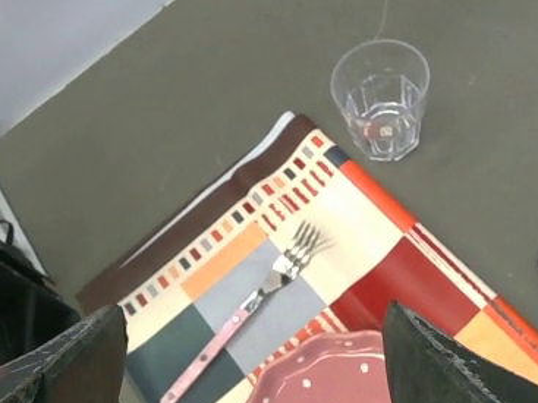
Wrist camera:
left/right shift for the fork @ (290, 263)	25 mm to the right
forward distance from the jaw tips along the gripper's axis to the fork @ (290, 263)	252 mm
